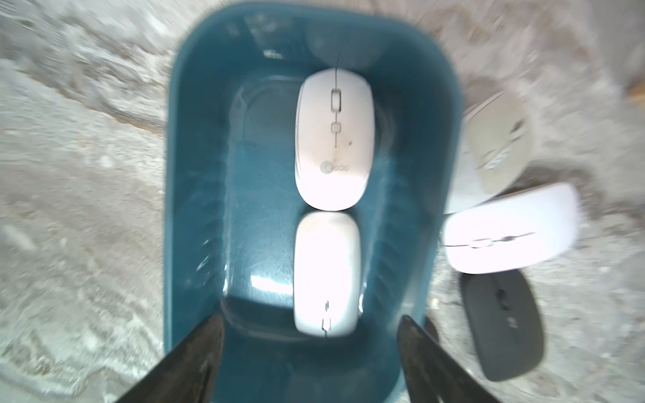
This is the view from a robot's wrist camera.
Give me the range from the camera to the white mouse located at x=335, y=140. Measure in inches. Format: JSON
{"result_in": 6.3}
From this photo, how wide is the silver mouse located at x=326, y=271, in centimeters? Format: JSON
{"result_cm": 5.6}
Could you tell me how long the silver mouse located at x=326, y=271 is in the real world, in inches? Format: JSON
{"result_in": 4.1}
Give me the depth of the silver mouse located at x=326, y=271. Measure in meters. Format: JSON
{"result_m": 0.186}
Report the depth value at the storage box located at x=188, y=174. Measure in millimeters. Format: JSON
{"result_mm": 148}
